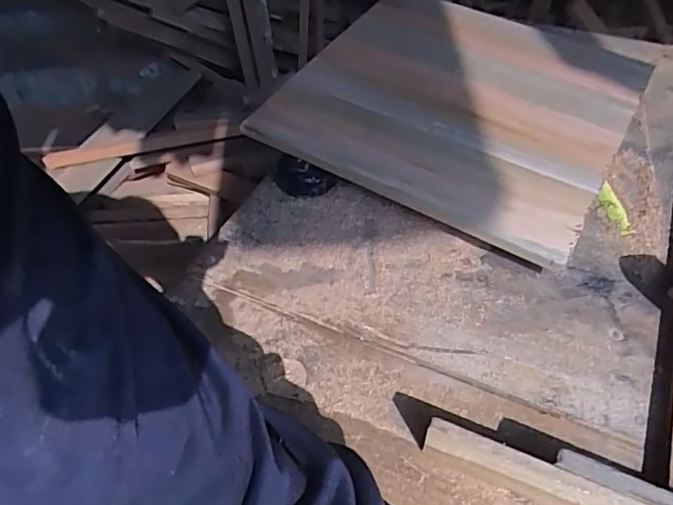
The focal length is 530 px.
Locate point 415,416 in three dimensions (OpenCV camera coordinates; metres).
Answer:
(0.063, 0.130, 0.421)

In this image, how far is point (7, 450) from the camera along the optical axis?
0.154 metres

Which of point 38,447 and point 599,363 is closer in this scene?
point 38,447

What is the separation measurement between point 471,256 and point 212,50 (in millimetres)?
2117

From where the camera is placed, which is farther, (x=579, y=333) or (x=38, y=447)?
(x=579, y=333)

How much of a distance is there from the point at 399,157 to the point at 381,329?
0.187 m

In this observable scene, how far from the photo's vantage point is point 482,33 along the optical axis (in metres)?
0.682

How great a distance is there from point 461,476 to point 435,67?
480 millimetres

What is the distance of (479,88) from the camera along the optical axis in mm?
603

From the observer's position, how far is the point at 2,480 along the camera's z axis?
15.7 centimetres

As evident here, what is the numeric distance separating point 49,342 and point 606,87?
2.106 ft

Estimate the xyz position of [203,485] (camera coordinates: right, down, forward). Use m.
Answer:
(-0.042, 0.074, 0.174)

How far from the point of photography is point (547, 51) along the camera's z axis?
25.71 inches

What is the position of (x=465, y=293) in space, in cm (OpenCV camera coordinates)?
(12.0, 3.8, 49.0)

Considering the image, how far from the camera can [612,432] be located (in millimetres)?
399

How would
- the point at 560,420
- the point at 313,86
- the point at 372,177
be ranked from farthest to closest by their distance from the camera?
the point at 313,86 > the point at 372,177 > the point at 560,420

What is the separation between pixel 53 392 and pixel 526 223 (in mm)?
423

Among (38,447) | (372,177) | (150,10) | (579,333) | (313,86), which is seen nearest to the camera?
(38,447)

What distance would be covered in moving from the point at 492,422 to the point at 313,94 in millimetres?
411

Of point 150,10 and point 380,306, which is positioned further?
point 150,10

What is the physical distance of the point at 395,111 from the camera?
0.601 m

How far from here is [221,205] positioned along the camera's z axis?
56.09 inches

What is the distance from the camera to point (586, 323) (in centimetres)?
46.0
